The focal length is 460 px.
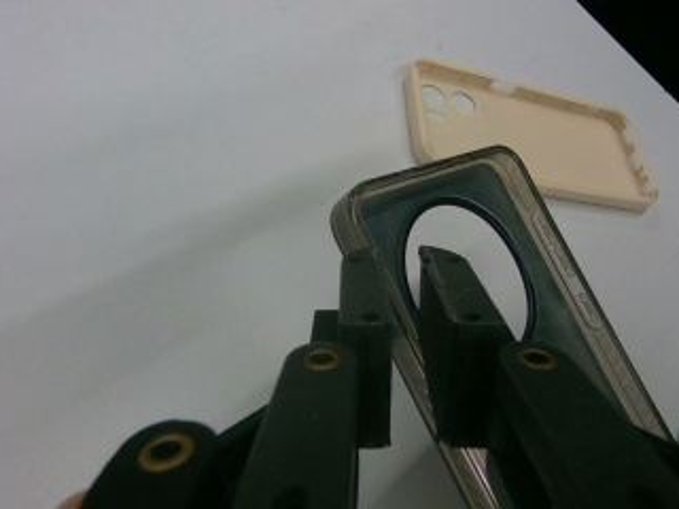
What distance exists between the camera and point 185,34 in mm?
241

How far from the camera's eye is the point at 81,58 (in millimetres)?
215

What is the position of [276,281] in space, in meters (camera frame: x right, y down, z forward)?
(-0.026, 0.011, 0.195)

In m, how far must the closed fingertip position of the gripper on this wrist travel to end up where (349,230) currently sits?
0.028

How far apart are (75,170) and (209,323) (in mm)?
83

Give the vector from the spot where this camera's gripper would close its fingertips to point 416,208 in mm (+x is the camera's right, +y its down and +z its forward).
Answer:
(10, -22, 33)

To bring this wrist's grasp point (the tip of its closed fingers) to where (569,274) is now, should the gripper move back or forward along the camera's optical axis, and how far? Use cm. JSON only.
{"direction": "forward", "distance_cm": 4.2}

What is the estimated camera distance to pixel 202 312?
0.592ft

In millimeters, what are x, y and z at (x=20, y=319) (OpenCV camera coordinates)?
(-108, 22, 161)

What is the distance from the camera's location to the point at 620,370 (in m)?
0.140

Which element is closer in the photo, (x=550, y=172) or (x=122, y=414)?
(x=122, y=414)

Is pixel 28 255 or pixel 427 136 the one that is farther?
pixel 427 136

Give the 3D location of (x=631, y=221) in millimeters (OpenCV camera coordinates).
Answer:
(186, -21, 283)

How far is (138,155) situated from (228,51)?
0.267 feet

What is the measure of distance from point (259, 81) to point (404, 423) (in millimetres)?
181

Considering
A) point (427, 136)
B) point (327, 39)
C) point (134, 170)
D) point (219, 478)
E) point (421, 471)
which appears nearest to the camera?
point (219, 478)

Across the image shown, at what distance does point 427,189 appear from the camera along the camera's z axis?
149 mm

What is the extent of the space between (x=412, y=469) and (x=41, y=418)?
0.426 feet

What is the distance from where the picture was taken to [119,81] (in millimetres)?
216

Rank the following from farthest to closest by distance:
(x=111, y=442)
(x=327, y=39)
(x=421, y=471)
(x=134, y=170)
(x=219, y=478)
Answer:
(x=327, y=39), (x=134, y=170), (x=421, y=471), (x=111, y=442), (x=219, y=478)

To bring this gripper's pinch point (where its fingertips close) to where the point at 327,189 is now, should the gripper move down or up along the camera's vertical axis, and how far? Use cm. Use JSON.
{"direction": "up", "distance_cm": 3.9}

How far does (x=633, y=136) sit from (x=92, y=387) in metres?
0.348

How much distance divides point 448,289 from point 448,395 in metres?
0.020

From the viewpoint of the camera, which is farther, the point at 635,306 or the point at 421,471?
the point at 635,306

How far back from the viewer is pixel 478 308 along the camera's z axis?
0.080 metres

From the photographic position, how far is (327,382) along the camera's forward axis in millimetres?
65

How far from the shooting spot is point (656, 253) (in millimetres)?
276
